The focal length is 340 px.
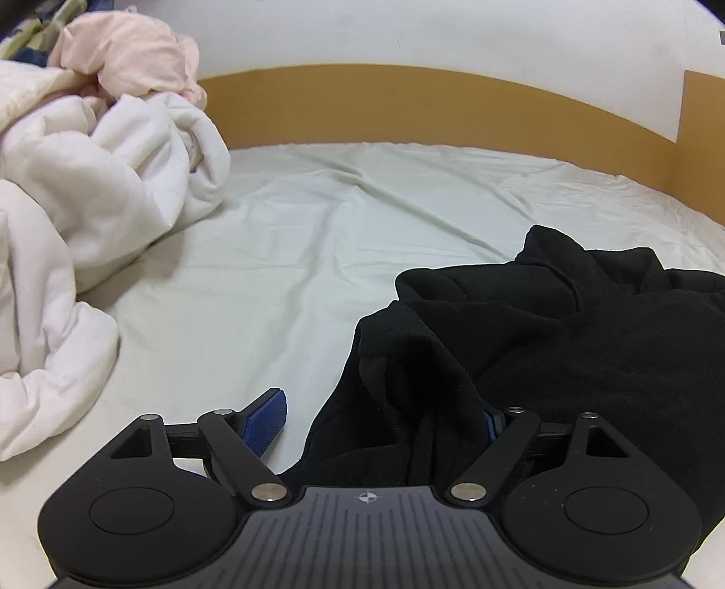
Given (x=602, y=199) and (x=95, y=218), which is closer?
(x=95, y=218)

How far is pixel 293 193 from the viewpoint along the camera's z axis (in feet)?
1.498

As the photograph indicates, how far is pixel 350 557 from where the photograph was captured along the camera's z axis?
0.042 m

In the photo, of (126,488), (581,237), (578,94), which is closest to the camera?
(126,488)

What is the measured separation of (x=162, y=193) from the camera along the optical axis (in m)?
0.248

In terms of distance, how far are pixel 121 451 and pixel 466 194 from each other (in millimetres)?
514

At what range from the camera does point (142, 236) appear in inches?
8.77

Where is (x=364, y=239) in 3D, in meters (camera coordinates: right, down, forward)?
(-0.002, -0.065, 0.332)

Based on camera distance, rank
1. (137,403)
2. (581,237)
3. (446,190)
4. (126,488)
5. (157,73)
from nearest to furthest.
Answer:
(126,488), (137,403), (157,73), (581,237), (446,190)

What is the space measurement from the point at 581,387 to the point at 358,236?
0.254m

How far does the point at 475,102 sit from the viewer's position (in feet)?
2.404

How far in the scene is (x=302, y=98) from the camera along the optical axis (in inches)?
28.33

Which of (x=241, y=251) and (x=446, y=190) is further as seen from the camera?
(x=446, y=190)

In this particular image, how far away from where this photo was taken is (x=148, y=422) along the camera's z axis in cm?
8.2

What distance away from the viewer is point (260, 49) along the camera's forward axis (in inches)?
25.37

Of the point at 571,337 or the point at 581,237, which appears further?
the point at 581,237

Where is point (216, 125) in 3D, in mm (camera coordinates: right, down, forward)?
(-389, -468, 732)

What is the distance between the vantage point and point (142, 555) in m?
0.034

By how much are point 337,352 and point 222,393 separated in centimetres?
7.2

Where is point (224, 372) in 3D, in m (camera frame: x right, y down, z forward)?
(-0.084, 0.039, 0.187)

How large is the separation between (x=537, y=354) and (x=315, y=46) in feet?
2.810

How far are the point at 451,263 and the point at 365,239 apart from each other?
8.8 cm

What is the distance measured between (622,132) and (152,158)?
1179 mm
